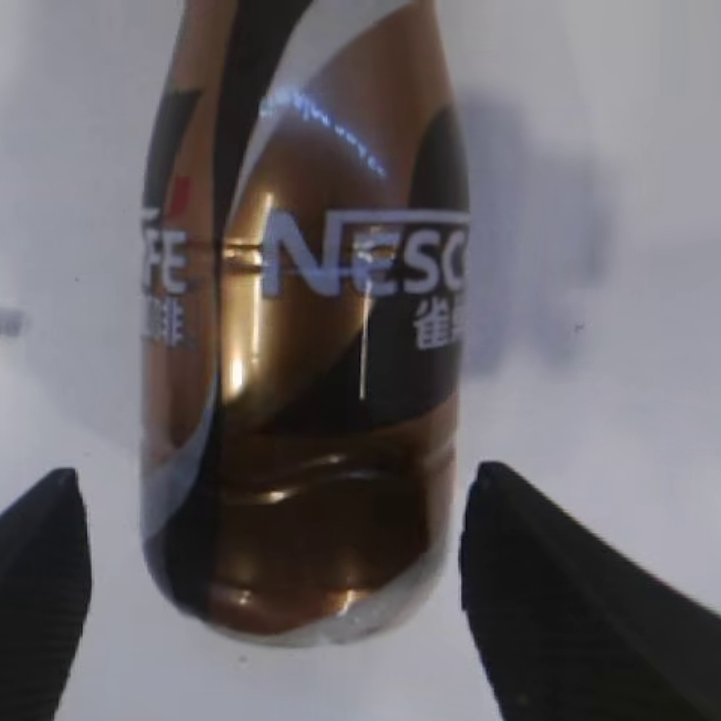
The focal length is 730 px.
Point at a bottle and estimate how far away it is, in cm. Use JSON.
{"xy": [307, 221], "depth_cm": 10.7}
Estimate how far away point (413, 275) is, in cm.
11.2
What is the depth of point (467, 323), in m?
0.166
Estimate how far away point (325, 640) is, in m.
0.118
